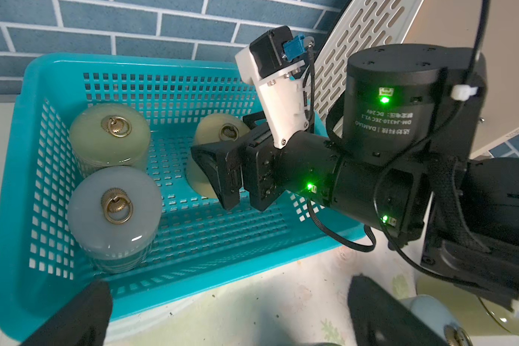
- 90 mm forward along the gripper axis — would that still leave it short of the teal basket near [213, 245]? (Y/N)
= Y
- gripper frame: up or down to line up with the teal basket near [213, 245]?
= down
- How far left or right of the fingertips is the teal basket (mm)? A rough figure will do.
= 20 to the left
